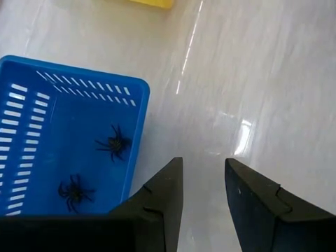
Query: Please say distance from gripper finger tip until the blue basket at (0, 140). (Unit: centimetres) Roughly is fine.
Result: ~16 cm.
